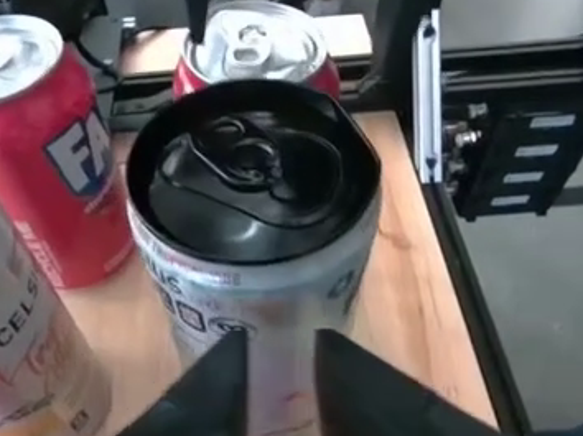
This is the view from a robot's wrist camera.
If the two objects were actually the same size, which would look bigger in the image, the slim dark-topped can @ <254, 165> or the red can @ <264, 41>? The slim dark-topped can.
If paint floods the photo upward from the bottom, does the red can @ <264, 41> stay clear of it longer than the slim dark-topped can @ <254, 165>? Yes.
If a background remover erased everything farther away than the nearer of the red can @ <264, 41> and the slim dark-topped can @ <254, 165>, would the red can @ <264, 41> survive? No.
